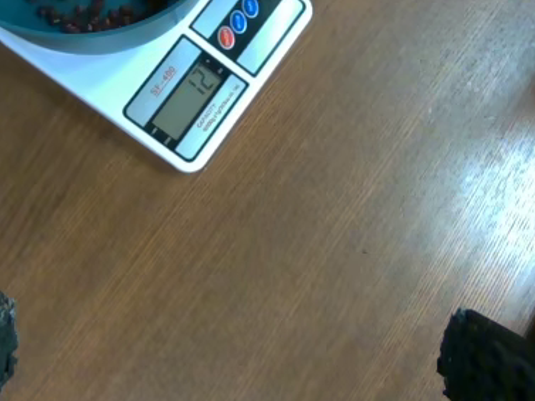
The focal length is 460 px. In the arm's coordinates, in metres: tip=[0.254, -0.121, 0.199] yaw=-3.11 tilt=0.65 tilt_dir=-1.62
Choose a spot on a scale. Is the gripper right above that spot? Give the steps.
Scale: pixel (173, 88)
Spot straight below the gripper: (213, 279)
Offset right in the image: about -0.029 m
Offset up in the image: about 0.123 m
Image right, in the arm's axes = (cos(yaw), sin(yaw)) = (cos(-3.11), sin(-3.11)) = (-1.000, -0.032)
Image up, in the arm's axes = (-sin(yaw), cos(yaw)) = (0.032, -1.000)
Move = offset right * image right + offset up * image up = -0.029 * (-1.000, -0.032) + 0.123 * (0.032, -1.000) = (0.033, -0.122) m
New position = tip + move = (0.254, -0.121) + (0.033, -0.122) = (0.287, -0.243) m
Length of the move = sqrt(0.033^2 + (-0.122)^2) = 0.126 m
Lined up (within 0.02 m)? 0.126 >= 0.02, so no
